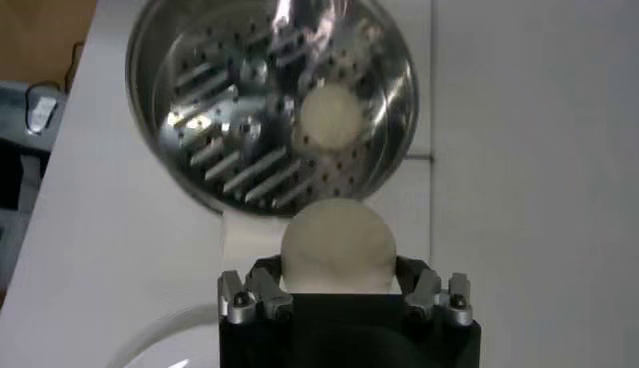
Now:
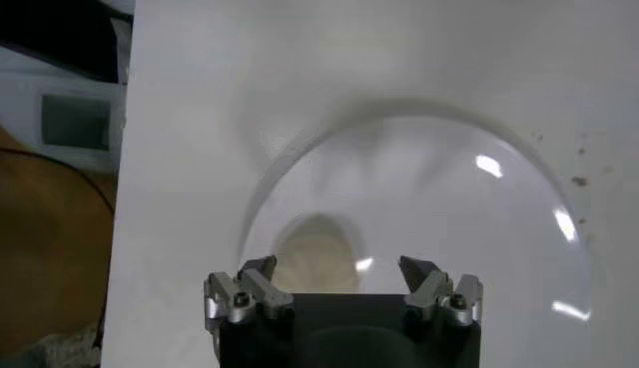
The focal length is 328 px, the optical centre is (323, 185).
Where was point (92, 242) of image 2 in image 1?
out of view
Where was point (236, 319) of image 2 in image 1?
on the gripper
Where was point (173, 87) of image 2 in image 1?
[46, 294]
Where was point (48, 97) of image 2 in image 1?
out of view
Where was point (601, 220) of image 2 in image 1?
out of view
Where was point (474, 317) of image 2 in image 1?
on the gripper
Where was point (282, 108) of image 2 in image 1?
[131, 308]
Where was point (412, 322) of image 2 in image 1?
on the gripper
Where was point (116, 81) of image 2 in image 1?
[16, 209]
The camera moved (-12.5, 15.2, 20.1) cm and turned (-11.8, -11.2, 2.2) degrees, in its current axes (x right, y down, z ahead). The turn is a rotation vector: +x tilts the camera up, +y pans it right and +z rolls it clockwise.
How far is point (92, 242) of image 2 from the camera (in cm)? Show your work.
In image 1: out of view, so can't triangulate
Depth ≈ 96.1 cm
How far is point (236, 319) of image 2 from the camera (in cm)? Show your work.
In image 1: it moves with the camera, so can't triangulate
Depth ≈ 14.7 cm
